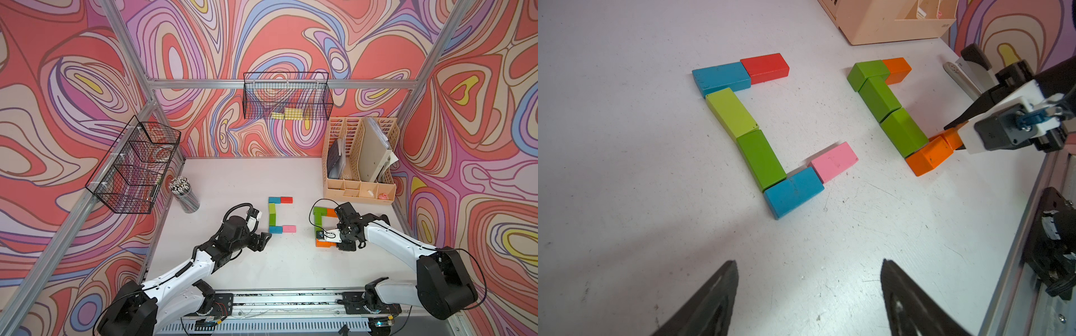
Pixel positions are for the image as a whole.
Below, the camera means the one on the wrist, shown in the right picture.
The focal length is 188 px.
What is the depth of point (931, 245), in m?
0.238
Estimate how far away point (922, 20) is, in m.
0.391
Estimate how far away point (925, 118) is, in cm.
34.1
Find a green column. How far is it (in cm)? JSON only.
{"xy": [892, 116], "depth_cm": 27.7}
